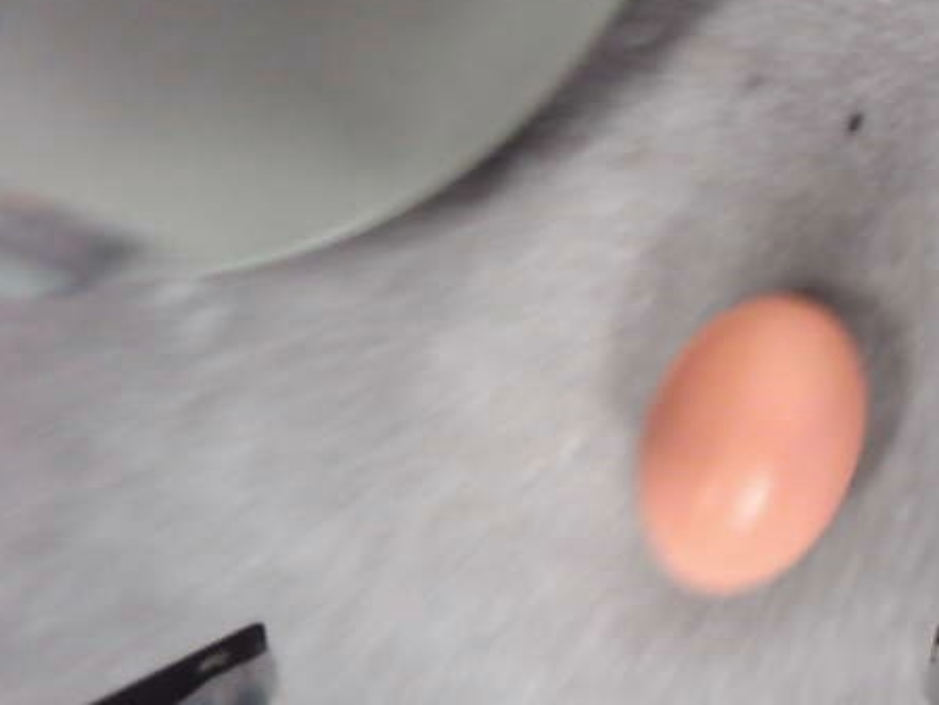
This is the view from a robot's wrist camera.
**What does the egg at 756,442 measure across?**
4.2 cm

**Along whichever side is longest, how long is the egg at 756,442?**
6.2 cm

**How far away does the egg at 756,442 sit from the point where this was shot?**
17.7 cm

